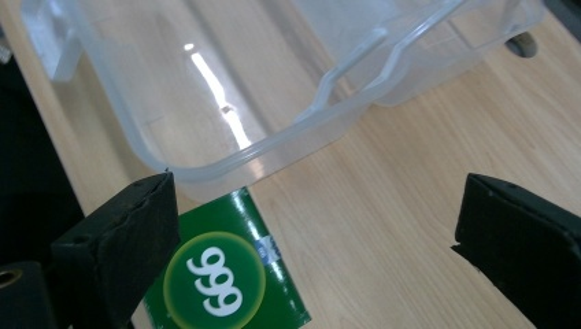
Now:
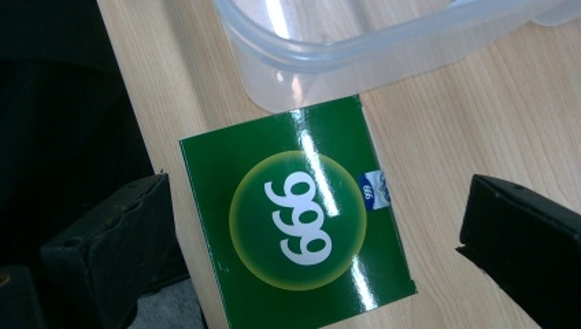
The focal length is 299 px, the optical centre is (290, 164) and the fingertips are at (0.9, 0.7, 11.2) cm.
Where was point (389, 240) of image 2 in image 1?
[285, 285]
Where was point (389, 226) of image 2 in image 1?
[283, 274]
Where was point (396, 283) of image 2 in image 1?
[296, 315]
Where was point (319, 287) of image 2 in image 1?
out of view
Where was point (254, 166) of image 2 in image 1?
[176, 250]
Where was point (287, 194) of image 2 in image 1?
[204, 265]
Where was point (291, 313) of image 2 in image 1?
out of view
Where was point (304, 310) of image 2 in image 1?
out of view
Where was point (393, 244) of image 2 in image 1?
[289, 287]
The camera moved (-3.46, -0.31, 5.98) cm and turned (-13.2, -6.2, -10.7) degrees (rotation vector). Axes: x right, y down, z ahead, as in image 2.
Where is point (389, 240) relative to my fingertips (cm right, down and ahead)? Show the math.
Same point in image 1: (285, 285)
Lens distortion: small
Without the rotation = (285, 285) rotated by (13.2, 6.2, 10.7) degrees = (302, 211)
Shift in x = 302 − 389 = -87 px
Pixels from centre = 302 − 290 = 12 px
Depth = (focal length × move right − pixels from centre × move ahead) / shift = (299 × (-3.46) − 12 × 5.98) / (-87) = (-1034.54 − 71.76) / (-87) = -1106.3 / (-87) = 12.7 cm
Right of the camera = (x − centre x) × depth / focal length = (389 − 290) × 12.7 / 299 = 4.2 cm
Down from the camera = (y − centre y) × depth / focal length = (240 − 164) × 12.7 / 299 = 3.2 cm
From the fingertips = (right, down, depth) − fingertips = (4.2, 3.2, 12.7) − (0.9, 0.7, 11.2) = (3.3, 2.5, 1.5) cm
If I closed now, would that point be between the fingertips? no
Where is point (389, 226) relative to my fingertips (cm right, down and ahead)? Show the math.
Same point in image 1: (283, 274)
Lens distortion: small
Without the rotation = (283, 274) rotated by (13.2, 6.2, 10.7) degrees = (302, 201)
Shift in x = 302 − 389 = -87 px
Pixels from centre = 302 − 290 = 12 px
Depth = (focal length × move right − pixels from centre × move ahead) / shift = (299 × (-3.46) − 12 × 5.98) / (-87) = (-1034.54 − 71.76) / (-87) = -1106.3 / (-87) = 12.7 cm
Right of the camera = (x − centre x) × depth / focal length = (389 − 290) × 12.7 / 299 = 4.2 cm
Down from the camera = (y − centre y) × depth / focal length = (226 − 164) × 12.7 / 299 = 2.6 cm
From the fingertips = (right, down, depth) − fingertips = (4.2, 2.6, 12.7) − (0.9, 0.7, 11.2) = (3.3, 1.9, 1.5) cm
If I closed now, would that point be between the fingertips? no
